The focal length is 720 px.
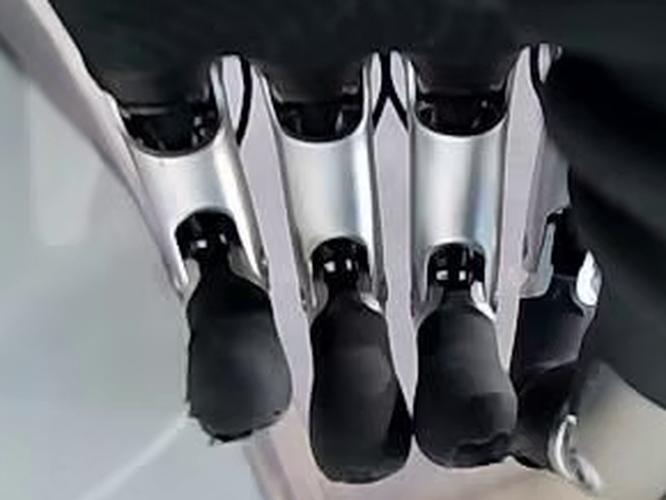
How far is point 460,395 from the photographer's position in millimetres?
129

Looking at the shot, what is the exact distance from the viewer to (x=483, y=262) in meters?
0.13

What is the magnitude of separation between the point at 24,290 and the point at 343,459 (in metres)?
0.07

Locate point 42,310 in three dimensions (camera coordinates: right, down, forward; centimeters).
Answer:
(-3.4, 0.8, 8.9)

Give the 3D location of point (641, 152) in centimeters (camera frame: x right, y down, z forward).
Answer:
(2.4, -0.8, 5.7)

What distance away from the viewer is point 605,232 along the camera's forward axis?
6.9 cm

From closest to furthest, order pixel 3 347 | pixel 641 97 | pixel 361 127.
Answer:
pixel 641 97
pixel 3 347
pixel 361 127

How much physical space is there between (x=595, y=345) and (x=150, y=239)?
6.7cm

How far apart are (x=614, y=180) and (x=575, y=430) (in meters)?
0.06

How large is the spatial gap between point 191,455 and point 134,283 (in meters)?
0.03

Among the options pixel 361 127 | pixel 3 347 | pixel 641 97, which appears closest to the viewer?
pixel 641 97

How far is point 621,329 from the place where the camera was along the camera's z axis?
8.1cm

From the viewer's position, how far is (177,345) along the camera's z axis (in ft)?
0.36

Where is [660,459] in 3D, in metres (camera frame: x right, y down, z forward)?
(0.046, 0.029, 0.093)

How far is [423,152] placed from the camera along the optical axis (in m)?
0.12

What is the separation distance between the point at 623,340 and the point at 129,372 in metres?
0.07

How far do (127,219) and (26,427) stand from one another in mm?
35

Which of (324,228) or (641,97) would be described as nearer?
(641,97)

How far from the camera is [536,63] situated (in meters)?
0.08

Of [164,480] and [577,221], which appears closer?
[577,221]

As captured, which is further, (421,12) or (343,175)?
(343,175)

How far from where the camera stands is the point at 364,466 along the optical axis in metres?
0.13

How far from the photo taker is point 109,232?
0.10 m
